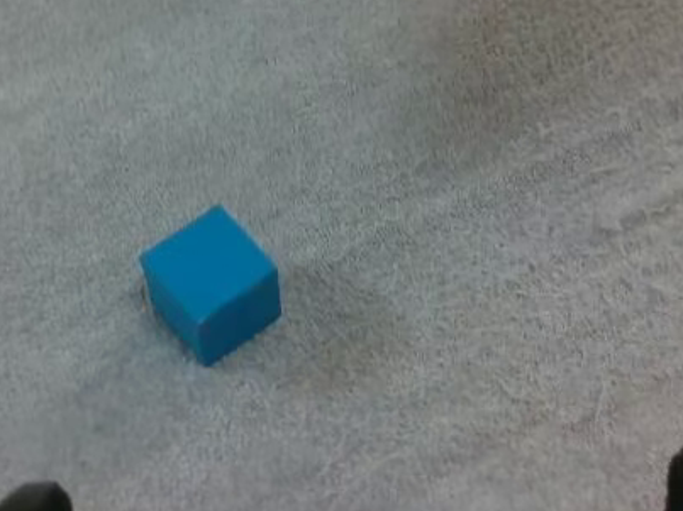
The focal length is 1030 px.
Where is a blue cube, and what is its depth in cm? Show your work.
Location: (214, 288)
Endpoints: (177, 231), (249, 338)
Size in the image = √((249 − 177)² + (338 − 231)²) = 129 px
Real size ≈ 4.7 cm
Distance from the camera = focal length × real size / size in the image = 1030 × 4.7 / 129 = 37.5 cm
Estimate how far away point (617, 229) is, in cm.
40.4
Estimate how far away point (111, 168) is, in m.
0.419
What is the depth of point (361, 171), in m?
0.418
